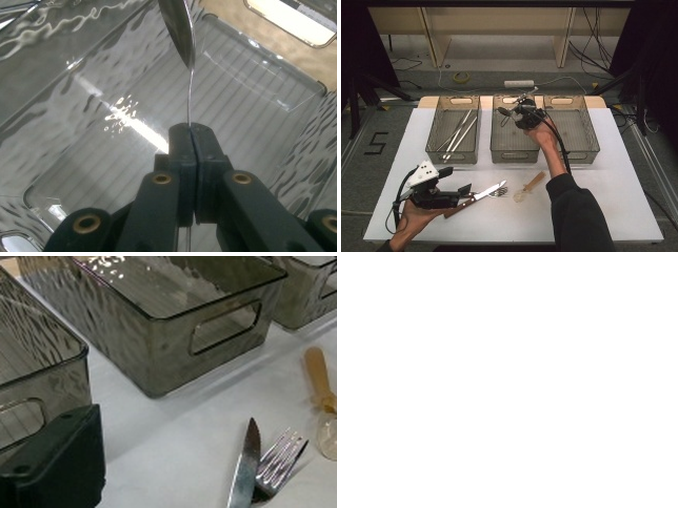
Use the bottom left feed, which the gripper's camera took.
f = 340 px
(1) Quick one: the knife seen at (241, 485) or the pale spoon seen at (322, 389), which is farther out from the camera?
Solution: The pale spoon.
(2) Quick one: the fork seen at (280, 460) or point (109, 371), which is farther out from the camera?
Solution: Point (109, 371).
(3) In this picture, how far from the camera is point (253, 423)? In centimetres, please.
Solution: 25.6 centimetres.
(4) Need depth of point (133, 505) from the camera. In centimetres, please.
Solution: 21.2 centimetres.
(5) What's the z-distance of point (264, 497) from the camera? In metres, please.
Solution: 0.217 metres.
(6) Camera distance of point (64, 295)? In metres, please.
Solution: 0.335 metres.
